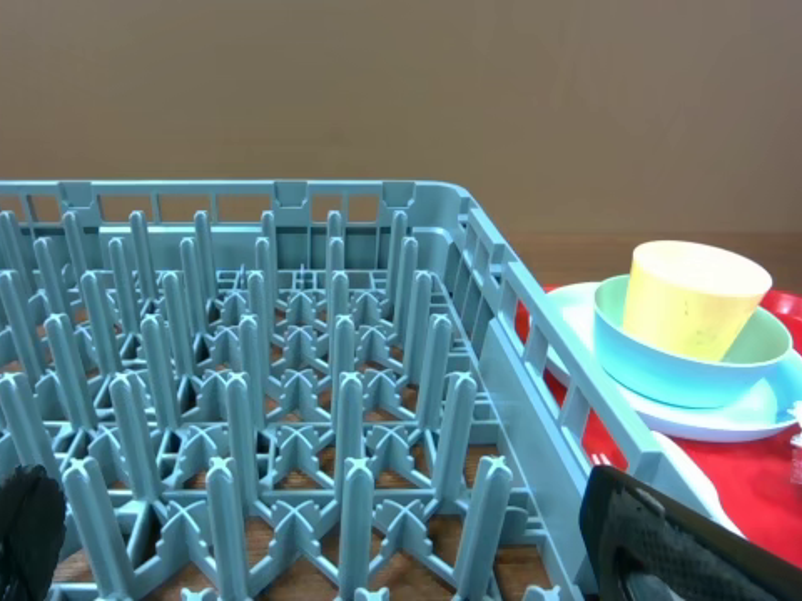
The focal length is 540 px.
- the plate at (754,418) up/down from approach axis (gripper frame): 14.6 cm down
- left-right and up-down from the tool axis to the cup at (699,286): 23.3 cm to the right, then 6.5 cm down
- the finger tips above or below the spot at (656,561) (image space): above
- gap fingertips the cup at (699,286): 33.5 cm
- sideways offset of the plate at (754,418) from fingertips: 27.7 cm to the right
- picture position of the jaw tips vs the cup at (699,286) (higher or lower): lower
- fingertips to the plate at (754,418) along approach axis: 20.6 cm
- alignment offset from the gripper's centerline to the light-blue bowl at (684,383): 23.2 cm to the right, then 12.6 cm down
